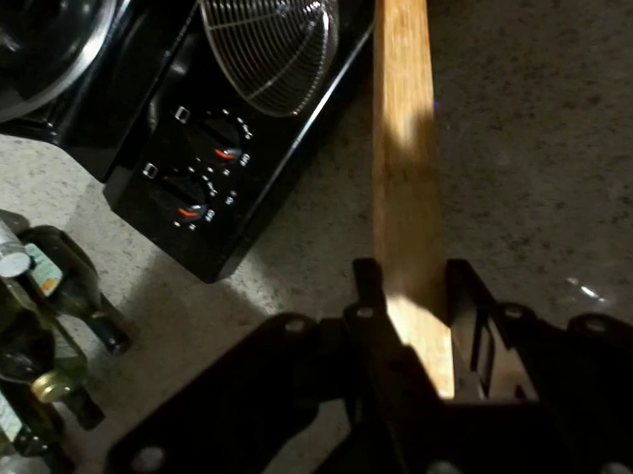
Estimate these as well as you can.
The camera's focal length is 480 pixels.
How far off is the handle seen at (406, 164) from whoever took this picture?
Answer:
The handle seen at (406, 164) sits about 17.9 cm away.
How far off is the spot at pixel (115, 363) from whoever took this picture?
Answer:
The spot at pixel (115, 363) sits about 70.2 cm away.
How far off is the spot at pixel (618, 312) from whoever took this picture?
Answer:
The spot at pixel (618, 312) sits about 44.8 cm away.
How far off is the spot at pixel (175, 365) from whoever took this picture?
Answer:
The spot at pixel (175, 365) sits about 65.7 cm away.
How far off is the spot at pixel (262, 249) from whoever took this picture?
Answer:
The spot at pixel (262, 249) sits about 60.0 cm away.
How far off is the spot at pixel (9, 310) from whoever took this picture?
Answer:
The spot at pixel (9, 310) sits about 63.6 cm away.
